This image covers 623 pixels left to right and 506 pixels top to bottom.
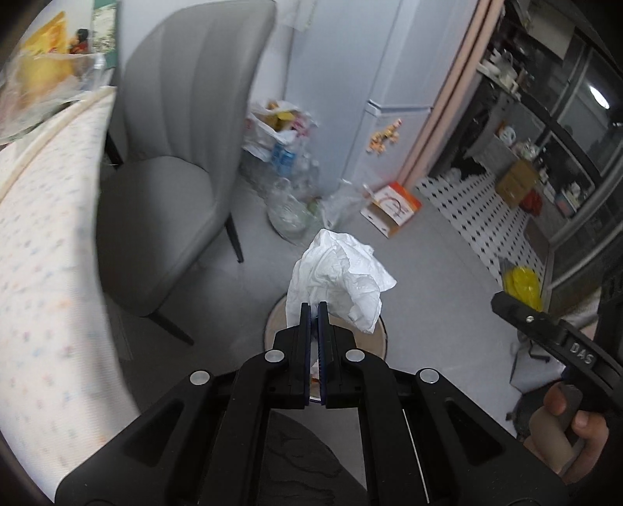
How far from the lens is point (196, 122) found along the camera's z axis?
0.490 m

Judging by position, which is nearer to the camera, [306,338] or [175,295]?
[306,338]

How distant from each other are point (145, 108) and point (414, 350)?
1264 millimetres

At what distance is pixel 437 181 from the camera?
1.532 metres

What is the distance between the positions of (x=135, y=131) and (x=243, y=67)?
17.57 inches

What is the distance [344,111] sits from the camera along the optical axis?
30.81 inches

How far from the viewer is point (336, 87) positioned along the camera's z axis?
0.745 m

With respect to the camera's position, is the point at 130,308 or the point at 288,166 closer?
the point at 130,308

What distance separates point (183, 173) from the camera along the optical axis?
0.555m

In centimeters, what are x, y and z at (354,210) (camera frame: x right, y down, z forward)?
(16.7, -15.0, 91.3)

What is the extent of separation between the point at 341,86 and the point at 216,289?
2.928 feet

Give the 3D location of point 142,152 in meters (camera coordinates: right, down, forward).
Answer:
(-0.514, -0.294, 0.552)

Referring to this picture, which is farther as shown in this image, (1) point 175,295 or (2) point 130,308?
(1) point 175,295

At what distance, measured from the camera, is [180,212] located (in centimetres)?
48.7

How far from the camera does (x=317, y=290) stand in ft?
0.466

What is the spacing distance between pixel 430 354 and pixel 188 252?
3.166 feet

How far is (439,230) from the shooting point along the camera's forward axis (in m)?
1.250

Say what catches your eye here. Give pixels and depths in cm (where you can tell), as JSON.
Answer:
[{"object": "crumpled white tissue", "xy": [339, 273], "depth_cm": 13.8}, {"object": "grey chair", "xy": [175, 175], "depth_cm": 54.5}, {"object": "tabletop", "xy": [43, 241]}]
